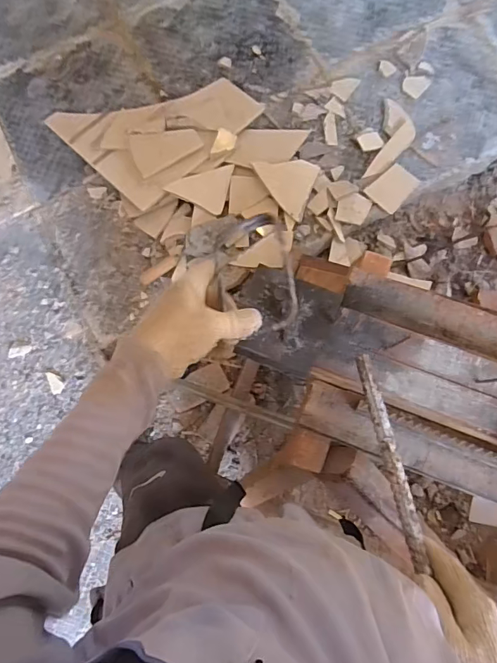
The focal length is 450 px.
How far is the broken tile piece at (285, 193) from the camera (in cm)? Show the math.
Opposite edges: (253, 170), (319, 170)
Actual span ≈ 19.8 cm
Span in pixels = 319 - 253 = 66 px
Depth = focal length × actual span / span in pixels = 450 × 19.8 / 66 = 135.0 cm
